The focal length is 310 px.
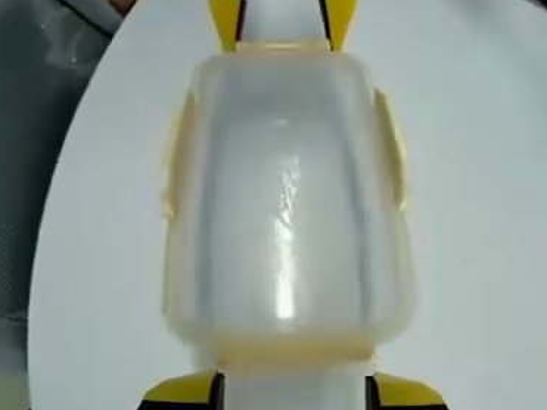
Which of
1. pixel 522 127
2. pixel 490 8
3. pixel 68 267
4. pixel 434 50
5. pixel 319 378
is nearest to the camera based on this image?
pixel 319 378

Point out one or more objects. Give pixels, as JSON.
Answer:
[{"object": "container", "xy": [288, 207]}]

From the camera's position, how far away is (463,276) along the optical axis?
185 millimetres

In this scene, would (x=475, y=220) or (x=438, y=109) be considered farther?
(x=438, y=109)

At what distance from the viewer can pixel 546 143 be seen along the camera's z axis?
0.240 metres

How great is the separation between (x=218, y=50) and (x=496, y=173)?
0.935 feet

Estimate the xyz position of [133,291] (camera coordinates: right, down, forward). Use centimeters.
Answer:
(-9.4, 5.5, 18.8)

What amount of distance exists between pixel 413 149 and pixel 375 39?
0.502 ft

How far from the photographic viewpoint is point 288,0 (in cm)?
33.1

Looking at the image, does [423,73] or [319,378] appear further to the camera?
[423,73]

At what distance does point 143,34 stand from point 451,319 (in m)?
0.420

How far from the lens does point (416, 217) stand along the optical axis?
0.672ft

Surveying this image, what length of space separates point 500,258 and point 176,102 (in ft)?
0.971

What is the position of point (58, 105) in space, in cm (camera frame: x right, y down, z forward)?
(-24.8, -12.2, 28.6)

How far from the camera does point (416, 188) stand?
0.215 m

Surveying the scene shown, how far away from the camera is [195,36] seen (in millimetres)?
302

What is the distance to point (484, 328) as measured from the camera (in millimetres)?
168

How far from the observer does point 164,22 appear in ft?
1.058
